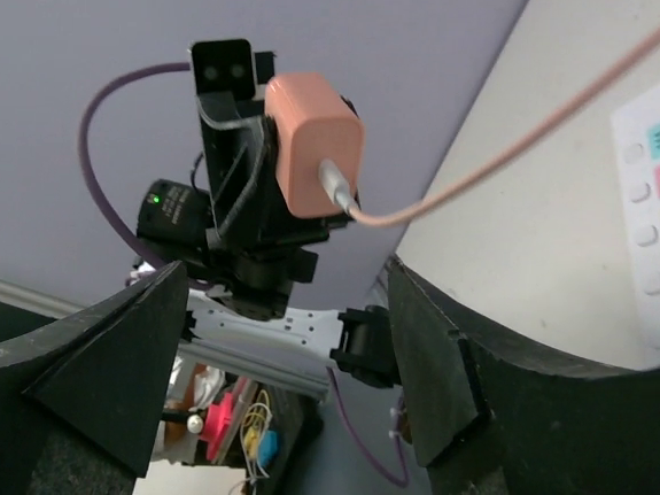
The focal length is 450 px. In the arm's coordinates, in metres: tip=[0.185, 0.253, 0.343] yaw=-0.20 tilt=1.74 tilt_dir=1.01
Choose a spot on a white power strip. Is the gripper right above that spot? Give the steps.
White power strip: at (635, 122)
Spot straight below the gripper: right of the picture
Gap right in the picture: about 0.108 m (measured in the arm's xy plane; from this camera angle, the point appears left of the landing spot)
Gap up in the picture: about 0.284 m
Picture right, in the arm's axes = (cos(yaw), sin(yaw)) = (cos(-0.20), sin(-0.20)) = (0.980, -0.199)
Picture up, in the arm's axes = (-sin(yaw), cos(yaw)) = (0.199, 0.980)
Move = gap right * picture right + gap up * picture up = 0.108 * (0.980, -0.199) + 0.284 * (0.199, 0.980) = (0.162, 0.257) m
New position = tip + move = (0.185, 0.253) + (0.162, 0.257) = (0.347, 0.510) m
Distance to move = sqrt(0.162^2 + 0.257^2) = 0.304 m
Lined up (within 0.02 m)? 0.304 >= 0.02, so no
